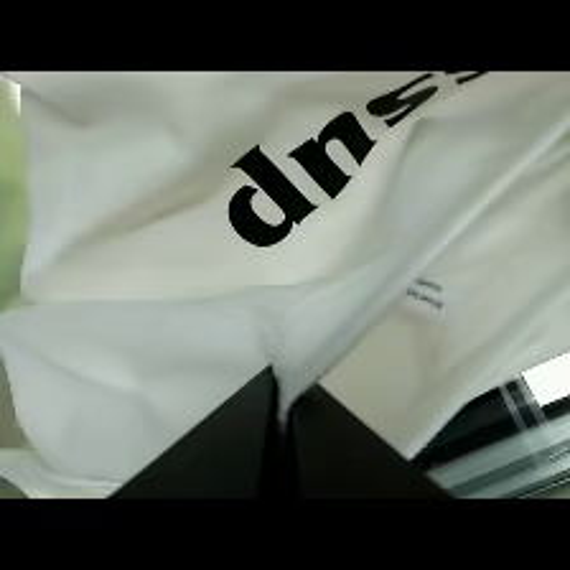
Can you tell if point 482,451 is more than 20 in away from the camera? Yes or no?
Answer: no
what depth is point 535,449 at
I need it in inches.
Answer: 13 in
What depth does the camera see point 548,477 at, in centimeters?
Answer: 33 cm
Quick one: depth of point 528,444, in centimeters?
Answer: 32 cm
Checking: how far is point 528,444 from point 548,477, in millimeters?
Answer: 23 mm
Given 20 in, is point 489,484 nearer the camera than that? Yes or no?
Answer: yes
